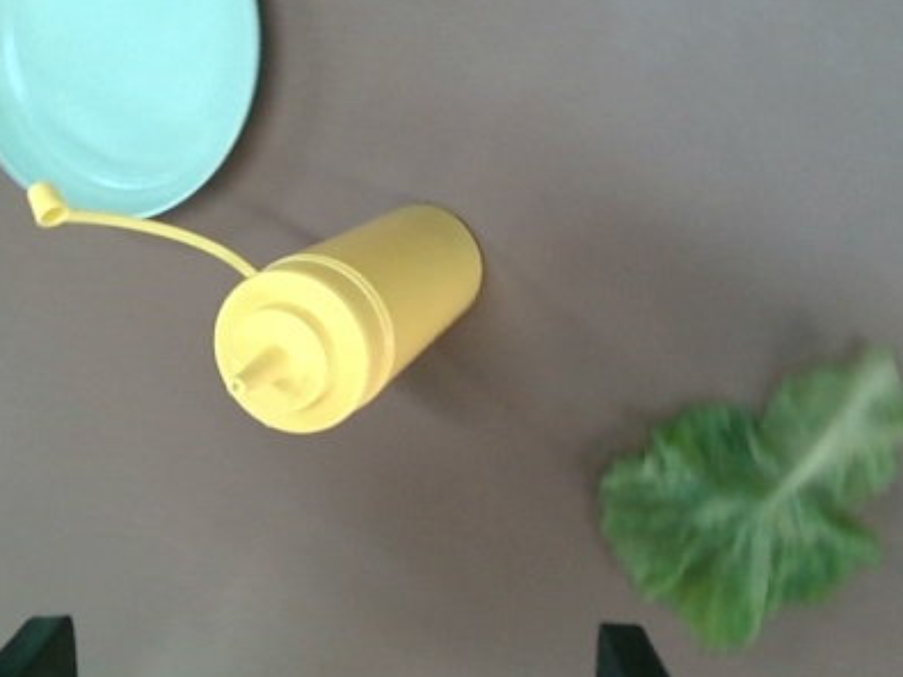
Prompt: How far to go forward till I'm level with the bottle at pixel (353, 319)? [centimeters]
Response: Estimated 14.9 centimeters.

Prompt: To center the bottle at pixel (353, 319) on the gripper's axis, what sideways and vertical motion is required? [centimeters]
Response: In the gripper frame, pointing the fingers straight at the bottle at pixel (353, 319) calls for a shift of 0.5 centimeters to the left and 4.4 centimeters up.

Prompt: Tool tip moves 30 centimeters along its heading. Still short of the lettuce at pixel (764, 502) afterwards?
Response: No

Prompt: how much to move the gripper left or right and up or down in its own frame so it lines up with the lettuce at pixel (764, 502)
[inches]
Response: The alignment correction needed for the lettuce at pixel (764, 502) in the gripper's own frame is 7.3 inches to the right and 2.2 inches down.

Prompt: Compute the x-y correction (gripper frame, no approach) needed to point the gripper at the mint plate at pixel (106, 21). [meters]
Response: Move the gripper 0.151 meters to the left and 0.188 meters up.

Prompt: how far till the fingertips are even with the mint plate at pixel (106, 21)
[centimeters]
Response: Still 35.2 centimeters.

